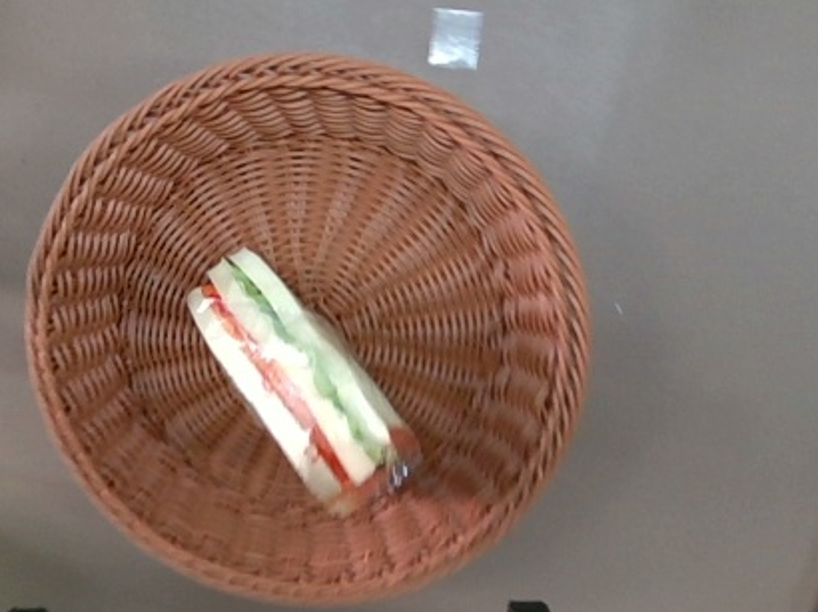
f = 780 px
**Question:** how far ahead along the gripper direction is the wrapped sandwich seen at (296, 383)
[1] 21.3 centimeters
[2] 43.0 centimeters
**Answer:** [1]

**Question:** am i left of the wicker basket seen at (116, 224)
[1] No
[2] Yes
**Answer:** [1]

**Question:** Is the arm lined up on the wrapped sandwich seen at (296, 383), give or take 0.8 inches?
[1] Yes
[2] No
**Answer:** [1]

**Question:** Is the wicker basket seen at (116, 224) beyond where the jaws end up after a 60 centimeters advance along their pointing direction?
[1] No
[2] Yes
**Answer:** [1]

